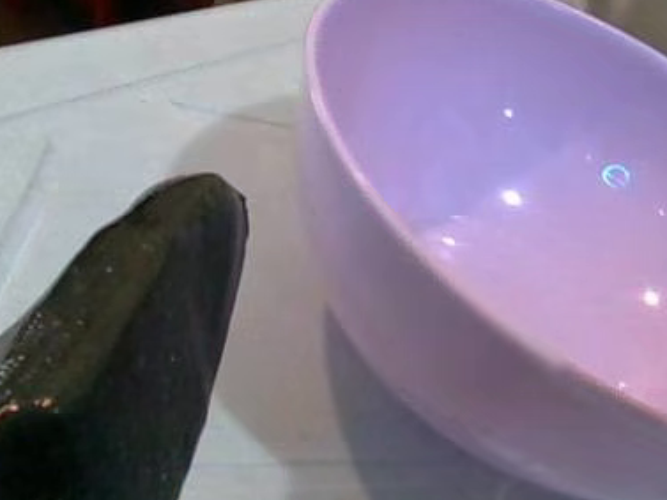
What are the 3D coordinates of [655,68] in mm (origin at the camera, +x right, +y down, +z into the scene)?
(93, -52, 195)

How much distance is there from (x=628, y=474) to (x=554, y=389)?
0.88 inches

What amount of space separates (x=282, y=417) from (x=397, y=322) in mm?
47

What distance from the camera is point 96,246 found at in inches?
2.99

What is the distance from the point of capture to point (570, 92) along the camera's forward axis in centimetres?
19.9

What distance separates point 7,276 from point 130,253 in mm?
90

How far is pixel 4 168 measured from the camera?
0.556 feet

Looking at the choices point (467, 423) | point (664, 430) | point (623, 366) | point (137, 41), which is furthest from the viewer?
point (137, 41)

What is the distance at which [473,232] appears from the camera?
0.660ft

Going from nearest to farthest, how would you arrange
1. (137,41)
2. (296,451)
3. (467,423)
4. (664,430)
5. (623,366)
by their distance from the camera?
(664,430), (467,423), (296,451), (623,366), (137,41)

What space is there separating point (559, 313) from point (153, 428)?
5.74 inches

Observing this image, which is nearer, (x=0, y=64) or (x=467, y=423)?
(x=467, y=423)

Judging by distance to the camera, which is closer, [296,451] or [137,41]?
[296,451]

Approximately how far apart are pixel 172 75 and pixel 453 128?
3.38 inches

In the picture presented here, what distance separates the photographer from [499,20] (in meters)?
0.186

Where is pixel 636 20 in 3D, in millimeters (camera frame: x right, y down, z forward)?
(146, -111, 324)

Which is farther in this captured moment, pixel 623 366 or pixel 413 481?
pixel 623 366

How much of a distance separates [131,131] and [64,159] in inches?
0.83

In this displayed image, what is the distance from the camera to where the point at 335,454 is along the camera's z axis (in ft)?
0.494

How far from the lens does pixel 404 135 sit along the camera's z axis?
7.26 inches

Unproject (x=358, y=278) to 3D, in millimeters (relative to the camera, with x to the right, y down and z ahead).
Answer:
(4, 4, 121)

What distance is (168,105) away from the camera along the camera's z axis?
205 mm

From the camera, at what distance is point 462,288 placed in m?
0.096
